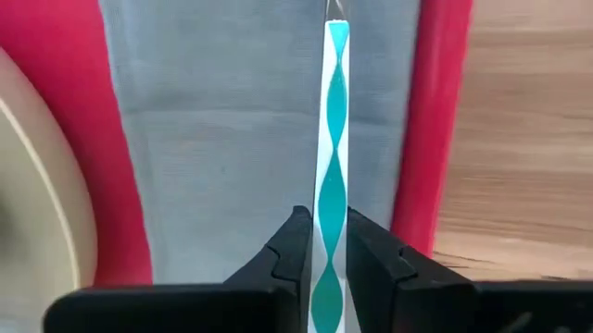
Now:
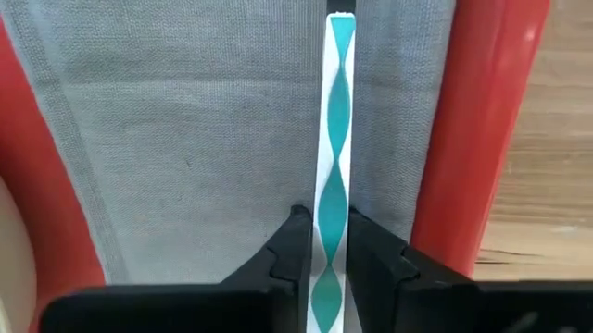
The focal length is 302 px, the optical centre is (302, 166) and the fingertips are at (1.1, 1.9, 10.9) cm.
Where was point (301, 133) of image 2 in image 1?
[309, 150]
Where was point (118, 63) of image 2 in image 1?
[183, 98]
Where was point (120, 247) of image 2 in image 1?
[167, 243]
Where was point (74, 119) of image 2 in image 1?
[146, 137]
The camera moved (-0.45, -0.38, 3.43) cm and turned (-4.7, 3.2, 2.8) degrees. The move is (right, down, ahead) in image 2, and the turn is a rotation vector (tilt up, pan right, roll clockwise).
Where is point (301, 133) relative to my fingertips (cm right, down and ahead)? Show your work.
Same point in image 1: (309, 150)
Lens distortion: small
Corrected for the turn = (309, 150) rotated by (4.7, -3.2, -2.8) degrees = (291, 125)
Shift in x = 291 - 301 = -10 px
Pixels from centre = 291 - 302 = -11 px
Depth = (focal length · move right - pixels from centre · move ahead) / shift = (302 · (-0.45) - (-11) · 3.43) / (-10) = (-135.9 - (-37.73)) / (-10) = -98.17 / (-10) = 9.8 cm
Right of the camera = (x - centre x) · depth / focal length = (301 - 302) · 9.8 / 302 = 0.0 cm
Down from the camera = (y - centre y) · depth / focal length = (133 - 166) · 9.8 / 302 = -1.1 cm
From the fingertips = (right, down, depth) - fingertips = (0.0, -1.1, 9.8) - (1.1, 1.9, 10.9) = (-1.1, -3.0, -1.1) cm
Between the fingers? no
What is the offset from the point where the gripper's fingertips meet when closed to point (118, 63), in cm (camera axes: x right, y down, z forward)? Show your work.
Same point in image 1: (183, 98)
Lens distortion: small
Corrected for the turn = (183, 98) rotated by (4.7, -3.2, -2.8) degrees = (156, 76)
Shift in x = 156 - 118 = 38 px
Pixels from centre = 156 - 302 = -146 px
Depth = (focal length · move right - pixels from centre · move ahead) / shift = (302 · (-0.45) - (-146) · 3.43) / 38 = (-135.9 - (-500.78)) / 38 = 364.88 / 38 = 9.6 cm
Right of the camera = (x - centre x) · depth / focal length = (118 - 302) · 9.6 / 302 = -5.8 cm
Down from the camera = (y - centre y) · depth / focal length = (63 - 166) · 9.6 / 302 = -3.3 cm
From the fingertips = (right, down, depth) - fingertips = (-5.8, -3.3, 9.6) - (1.1, 1.9, 10.9) = (-6.9, -5.2, -1.3) cm
Between the fingers? no
